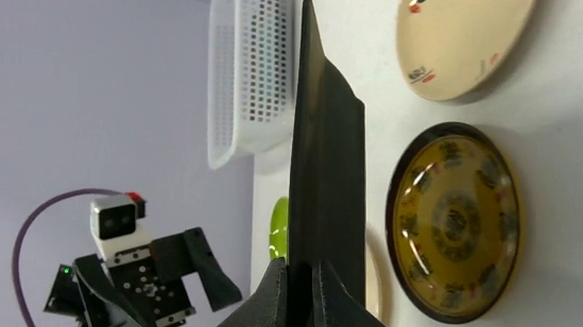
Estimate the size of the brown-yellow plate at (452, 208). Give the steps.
Actual size ~ 14.8 cm
Edge pixels: (449, 123), (459, 322)
Size in the image = sqrt((459 - 449)**2 + (322 - 123)**2) = 199 px
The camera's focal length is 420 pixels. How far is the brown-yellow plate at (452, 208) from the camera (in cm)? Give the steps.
Distance from the camera = focal length * actual size / size in the image = 420 * 14.8 / 199 = 31.2 cm
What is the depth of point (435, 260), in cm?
34.1
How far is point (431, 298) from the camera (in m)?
0.336
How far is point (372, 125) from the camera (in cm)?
44.7
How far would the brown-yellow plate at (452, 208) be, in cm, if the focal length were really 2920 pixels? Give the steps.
Distance from the camera = focal length * actual size / size in the image = 2920 * 14.8 / 199 = 217.2 cm
